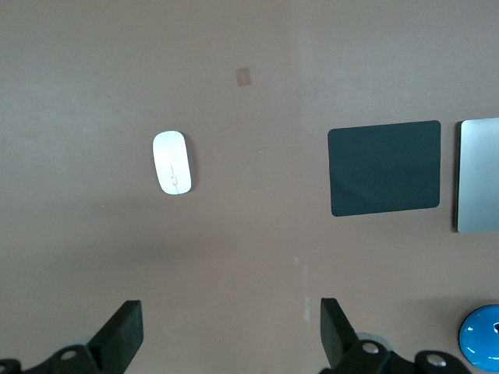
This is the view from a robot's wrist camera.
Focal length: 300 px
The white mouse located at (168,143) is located forty-two centimetres from the end effector's fingertips.
